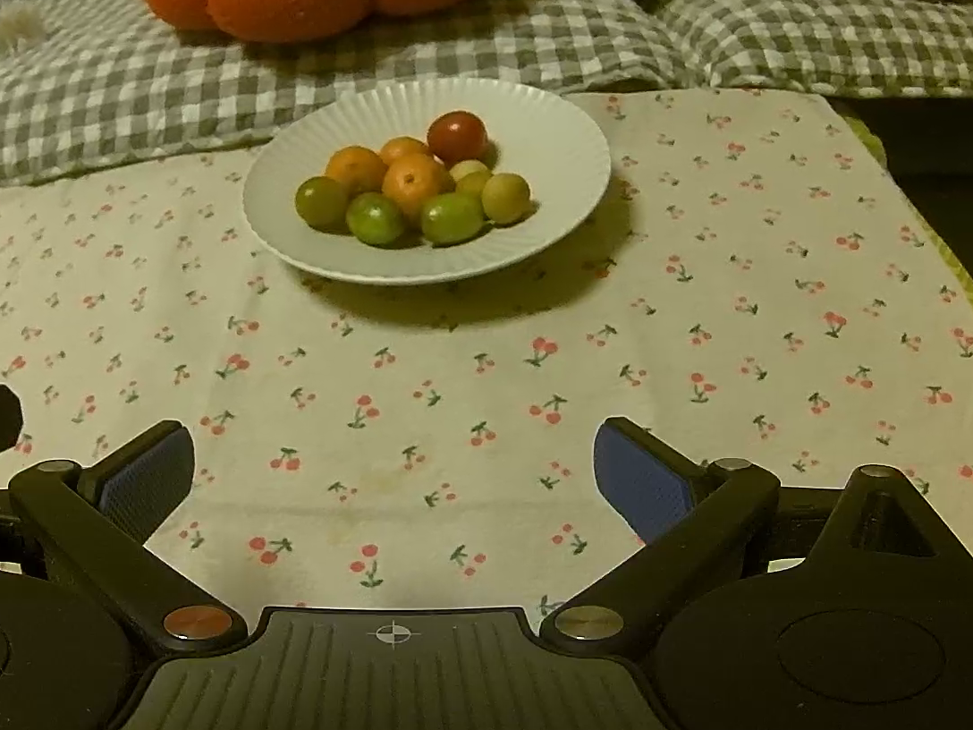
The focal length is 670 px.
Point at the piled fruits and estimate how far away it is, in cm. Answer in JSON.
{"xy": [409, 186], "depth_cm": 36.7}
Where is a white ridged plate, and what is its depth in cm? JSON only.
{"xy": [538, 114], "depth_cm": 41.3}
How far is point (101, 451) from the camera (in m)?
0.29
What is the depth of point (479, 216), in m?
0.35
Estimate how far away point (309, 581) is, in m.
0.23
